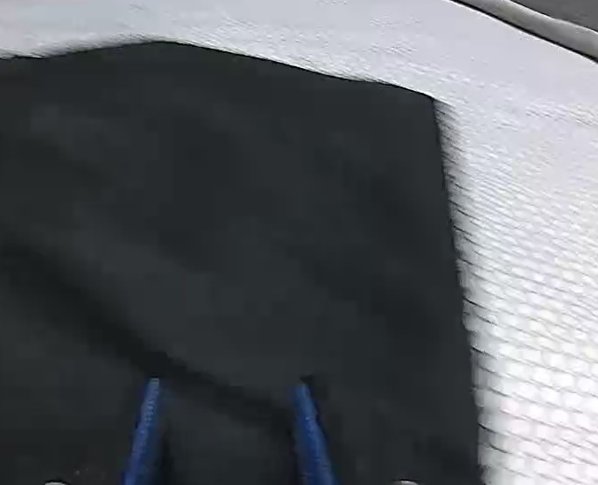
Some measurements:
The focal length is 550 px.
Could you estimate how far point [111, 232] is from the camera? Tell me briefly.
The depth at point [111, 232] is 0.193 m.
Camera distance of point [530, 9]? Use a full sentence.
From where the picture was taken, point [530, 9] is about 0.466 m away.
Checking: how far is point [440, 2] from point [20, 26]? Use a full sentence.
Measured in 3D, the distance from point [440, 2] to point [20, 26] is 0.413 m.
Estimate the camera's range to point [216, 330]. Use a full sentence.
Relative to the camera, point [216, 330] sits at a depth of 0.172 m.
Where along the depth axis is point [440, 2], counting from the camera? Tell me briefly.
The distance from the camera to point [440, 2] is 0.499 m.
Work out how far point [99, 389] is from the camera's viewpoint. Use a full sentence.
From the viewpoint of this photo, point [99, 389] is 0.154 m away.
